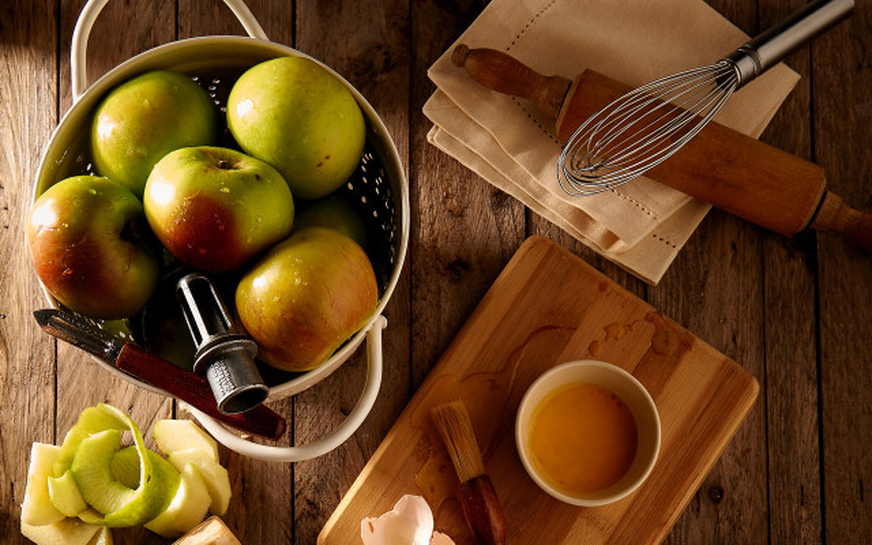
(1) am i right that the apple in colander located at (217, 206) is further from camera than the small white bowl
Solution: no
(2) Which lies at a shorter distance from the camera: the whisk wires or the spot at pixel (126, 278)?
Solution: the spot at pixel (126, 278)
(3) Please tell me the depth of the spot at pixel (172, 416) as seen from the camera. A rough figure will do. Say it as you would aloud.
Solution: thirty-two inches
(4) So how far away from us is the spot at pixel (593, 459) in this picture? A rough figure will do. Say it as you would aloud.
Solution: thirty inches
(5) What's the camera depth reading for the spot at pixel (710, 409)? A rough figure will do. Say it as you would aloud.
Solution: thirty-two inches
